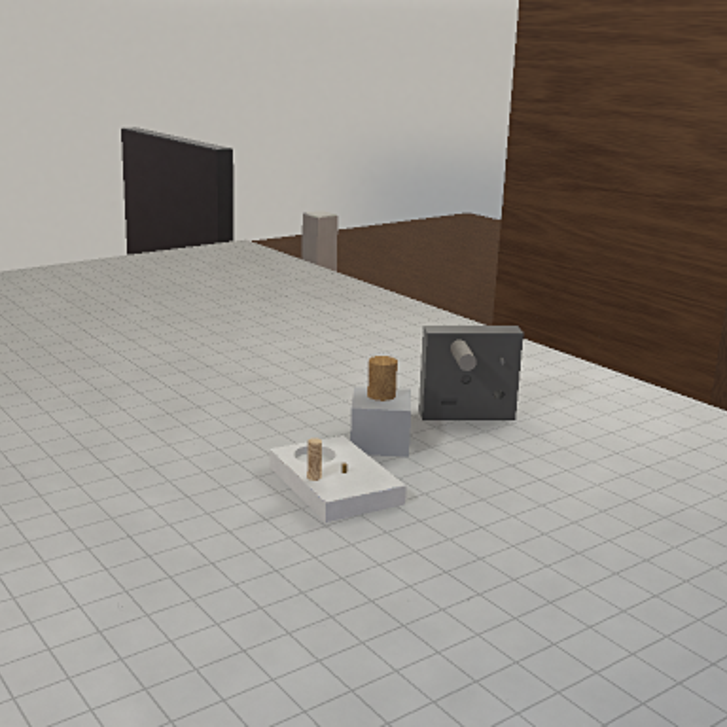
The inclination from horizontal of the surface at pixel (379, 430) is 90°.
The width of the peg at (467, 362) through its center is 18 millimetres.
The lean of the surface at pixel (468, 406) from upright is 0°.
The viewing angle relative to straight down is 71°.
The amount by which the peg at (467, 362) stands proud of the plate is 47 millimetres.
